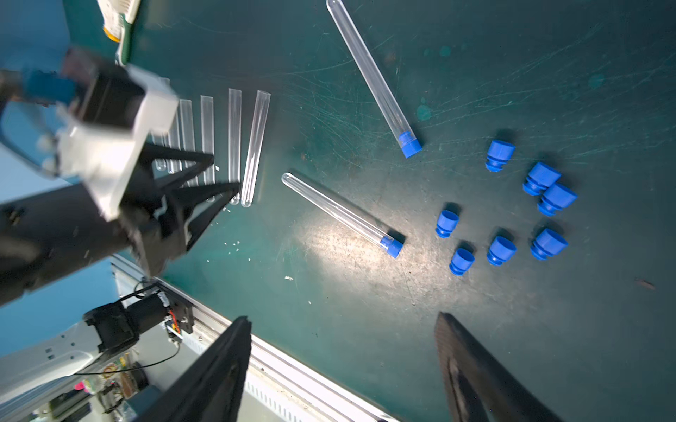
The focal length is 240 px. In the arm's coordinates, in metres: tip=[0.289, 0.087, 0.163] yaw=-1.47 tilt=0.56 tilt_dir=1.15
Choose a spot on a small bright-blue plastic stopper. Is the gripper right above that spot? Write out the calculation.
Small bright-blue plastic stopper: at (447, 222)
Where the gripper would land: (417, 224)
Error right in the picture ≈ 0.027 m
Error up in the picture ≈ 0.009 m
Picture right, in the arm's axes = (cos(yaw), sin(yaw)) = (cos(-1.47), sin(-1.47)) = (0.101, -0.995)
Picture up, in the arm's axes = (-sin(yaw), cos(yaw)) = (0.995, 0.101)
Move = error right × picture right + error up × picture up = 0.027 × (0.101, -0.995) + 0.009 × (0.995, 0.101) = (0.012, -0.026) m
Goal = tip + move = (0.289, 0.087) + (0.012, -0.026) = (0.301, 0.061) m
Length of the move = √(0.012² + (-0.026)²) = 0.029 m
Lined up (within 0.02 m)? 0.029 ≥ 0.02, so no
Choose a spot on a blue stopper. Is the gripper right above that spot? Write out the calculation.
Blue stopper: at (543, 174)
Where the gripper would land: (417, 224)
Error right in the picture ≈ 0.086 m
Error up in the picture ≈ 0.051 m
Picture right, in the arm's axes = (cos(yaw), sin(yaw)) = (cos(-1.47), sin(-1.47)) = (0.101, -0.995)
Picture up, in the arm's axes = (-sin(yaw), cos(yaw)) = (0.995, 0.101)
Move = error right × picture right + error up × picture up = 0.086 × (0.101, -0.995) + 0.051 × (0.995, 0.101) = (0.059, -0.080) m
Goal = tip + move = (0.289, 0.087) + (0.059, -0.080) = (0.348, 0.007) m
Length of the move = √(0.059² + (-0.080)²) = 0.099 m
Lined up (within 0.02 m)? 0.099 ≥ 0.02, so no
